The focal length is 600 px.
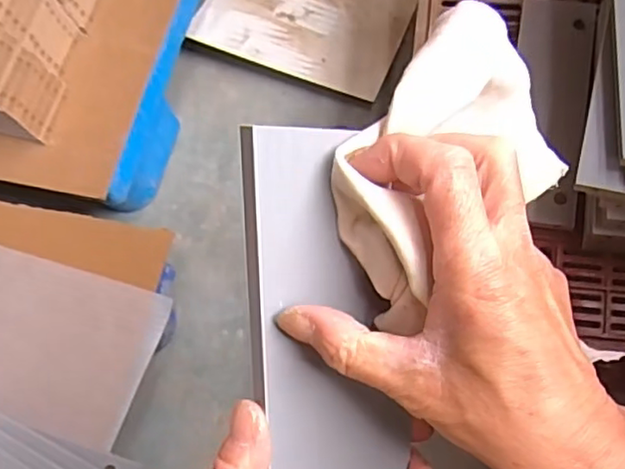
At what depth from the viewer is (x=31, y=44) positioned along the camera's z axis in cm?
84.1

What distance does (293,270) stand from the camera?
10.34 inches

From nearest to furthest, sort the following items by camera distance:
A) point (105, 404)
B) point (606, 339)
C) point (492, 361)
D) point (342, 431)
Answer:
point (492, 361)
point (342, 431)
point (606, 339)
point (105, 404)

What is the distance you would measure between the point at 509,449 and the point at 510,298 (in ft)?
0.191

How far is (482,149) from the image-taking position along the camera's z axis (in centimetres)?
24.4

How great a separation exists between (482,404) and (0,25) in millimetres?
749

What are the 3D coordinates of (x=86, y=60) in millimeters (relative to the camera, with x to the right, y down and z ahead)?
(-267, -208, 890)

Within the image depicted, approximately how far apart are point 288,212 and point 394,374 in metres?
0.078

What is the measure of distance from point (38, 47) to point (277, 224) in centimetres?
69.8

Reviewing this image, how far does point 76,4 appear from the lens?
0.891 metres

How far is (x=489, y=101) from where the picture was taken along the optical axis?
0.991ft

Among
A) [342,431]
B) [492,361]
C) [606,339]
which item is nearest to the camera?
[492,361]

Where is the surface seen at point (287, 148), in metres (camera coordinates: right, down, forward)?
(-0.007, -0.031, 0.250)

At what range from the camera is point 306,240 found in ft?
0.861

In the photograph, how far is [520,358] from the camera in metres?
0.211

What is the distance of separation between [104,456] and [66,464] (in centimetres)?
4.2

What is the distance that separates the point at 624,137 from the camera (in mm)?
471

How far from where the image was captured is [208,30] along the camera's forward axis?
38.85 inches

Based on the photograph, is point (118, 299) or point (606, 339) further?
point (118, 299)

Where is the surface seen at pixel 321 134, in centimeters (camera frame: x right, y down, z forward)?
(0.6, -3.8, 25.5)

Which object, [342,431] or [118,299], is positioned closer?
[342,431]

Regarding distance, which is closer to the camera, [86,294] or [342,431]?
[342,431]
